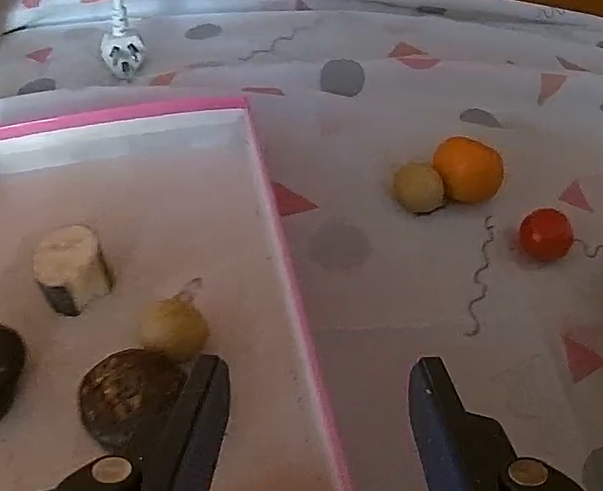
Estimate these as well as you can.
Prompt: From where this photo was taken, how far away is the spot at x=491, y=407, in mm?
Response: 201 millimetres

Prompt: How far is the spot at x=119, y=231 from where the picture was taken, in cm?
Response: 24.8 centimetres

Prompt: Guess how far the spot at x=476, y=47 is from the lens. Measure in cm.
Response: 39.8 centimetres

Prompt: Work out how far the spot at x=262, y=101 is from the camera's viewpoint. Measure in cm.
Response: 31.8 centimetres

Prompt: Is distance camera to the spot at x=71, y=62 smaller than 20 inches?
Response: yes

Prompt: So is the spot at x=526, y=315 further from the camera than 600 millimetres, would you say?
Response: no

